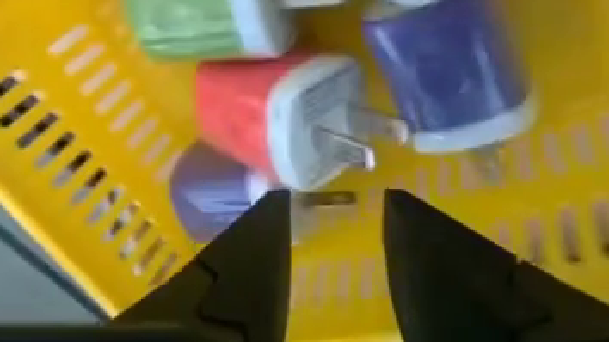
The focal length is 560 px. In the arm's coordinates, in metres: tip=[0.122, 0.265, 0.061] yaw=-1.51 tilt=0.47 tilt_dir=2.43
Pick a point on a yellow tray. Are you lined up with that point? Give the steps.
Yellow tray: at (40, 172)
Going straight down, the gripper lands at: (370, 119)
Error right in the picture: about -0.082 m
Error up in the picture: about -0.023 m
Picture right, in the arm's axes = (cos(yaw), sin(yaw)) = (cos(-1.51), sin(-1.51)) = (0.061, -0.998)
Picture up, in the arm's axes = (-sin(yaw), cos(yaw)) = (0.998, 0.061)
Move = error right * picture right + error up * picture up = -0.082 * (0.061, -0.998) + (-0.023) * (0.998, 0.061) = (-0.028, 0.080) m
Target = tip + move = (0.122, 0.265) + (-0.028, 0.080) = (0.094, 0.345) m
Length of the move = sqrt((-0.028)^2 + 0.080^2) = 0.085 m
Lined up (within 0.02 m)? 0.085 >= 0.02, so no
